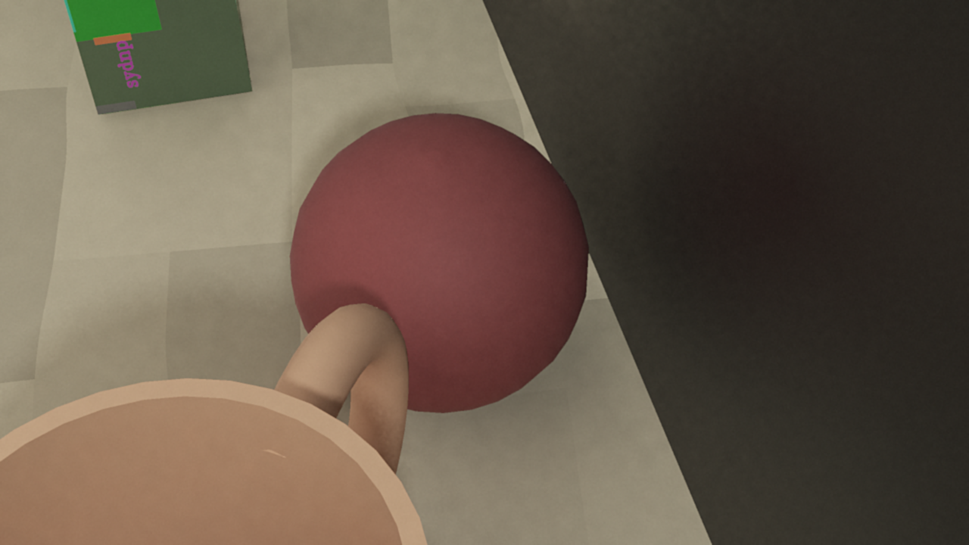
Q1. Which one is deeper in the image, the spot at (495, 277) or the spot at (113, 428)?
A1. It's the spot at (495, 277).

Q2. Depth to the ball at (447, 253), please.
A2. 24.7 centimeters from the camera.

Q3. what depth is the spot at (512, 314) at
A3. 25.2 centimeters, roughly.

Q4. Find the depth of the spot at (441, 191).
A4. Its depth is about 24.9 centimeters.

Q5. Is the spot at (556, 145) less than 56 centimeters from the camera?
A5. Yes

Q6. camera-to-spot at (658, 235) minus camera-to-spot at (154, 484)?
A6. The spot at (658, 235) sits 4.9 centimeters further back.

Q7. what's the real distance the spot at (154, 484) to the ball at (447, 253)
A7. Somewhere around 6.5 centimeters.

